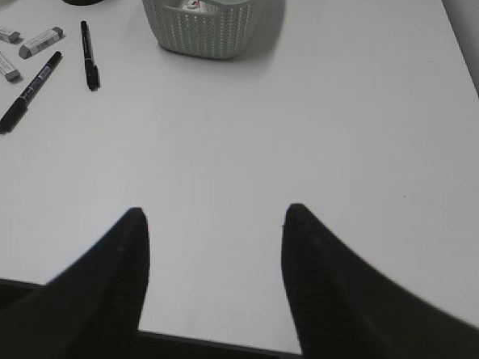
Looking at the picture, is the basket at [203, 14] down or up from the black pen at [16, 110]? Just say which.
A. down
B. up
B.
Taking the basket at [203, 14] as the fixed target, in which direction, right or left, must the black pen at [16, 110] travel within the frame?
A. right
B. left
A.
